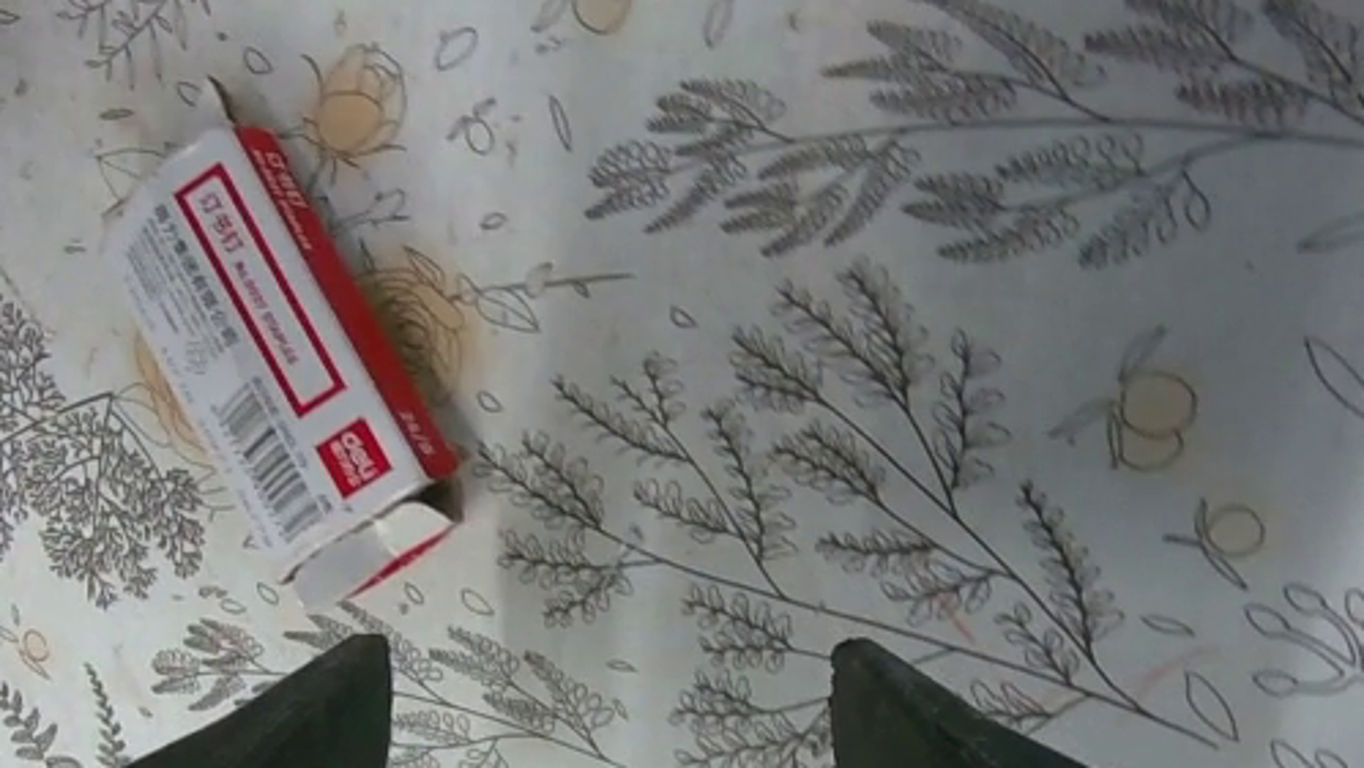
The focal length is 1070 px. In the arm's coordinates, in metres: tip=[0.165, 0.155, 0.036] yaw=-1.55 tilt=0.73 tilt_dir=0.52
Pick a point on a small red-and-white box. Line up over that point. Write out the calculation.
Small red-and-white box: at (296, 392)
Spot straight below the gripper: (687, 601)
Error right in the picture: about -0.060 m
Error up in the picture: about 0.034 m
Picture right, in the arm's axes = (cos(yaw), sin(yaw)) = (cos(-1.55), sin(-1.55)) = (0.021, -1.000)
Picture up, in the arm's axes = (-sin(yaw), cos(yaw)) = (1.000, 0.021)
Move = error right * picture right + error up * picture up = -0.060 * (0.021, -1.000) + 0.034 * (1.000, 0.021) = (0.033, 0.061) m
Goal = tip + move = (0.165, 0.155) + (0.033, 0.061) = (0.198, 0.216) m
Length of the move = sqrt(0.033^2 + 0.061^2) = 0.069 m
Lined up before the move (within 0.02 m)? 0.069 >= 0.02, so no
